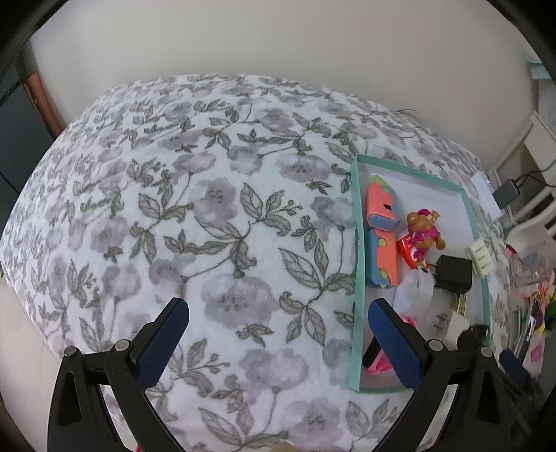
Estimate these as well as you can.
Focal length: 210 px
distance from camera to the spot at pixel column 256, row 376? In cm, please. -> 17.7 centimeters
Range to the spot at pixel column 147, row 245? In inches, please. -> 8.9 inches
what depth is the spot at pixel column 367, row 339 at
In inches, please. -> 7.6 inches
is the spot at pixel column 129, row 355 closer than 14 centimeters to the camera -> yes
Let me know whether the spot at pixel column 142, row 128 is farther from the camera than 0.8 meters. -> no
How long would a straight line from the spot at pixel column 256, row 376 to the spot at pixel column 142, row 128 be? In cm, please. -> 45.5 centimeters
